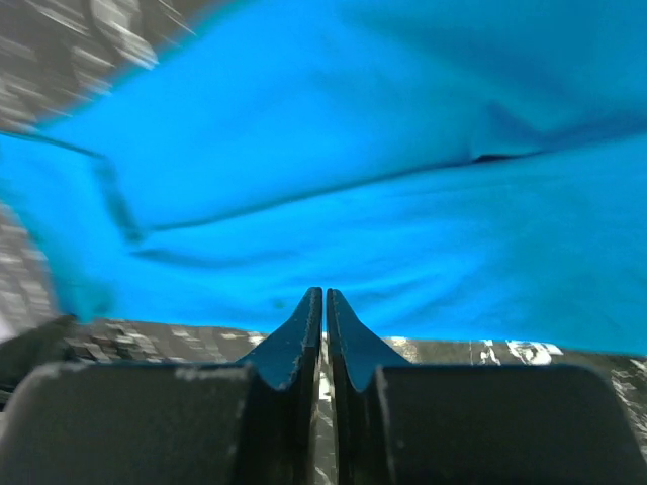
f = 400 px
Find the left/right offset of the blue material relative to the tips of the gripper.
Left 0.6 inches.
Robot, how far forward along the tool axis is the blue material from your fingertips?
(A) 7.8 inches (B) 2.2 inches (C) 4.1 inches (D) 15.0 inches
(C) 4.1 inches
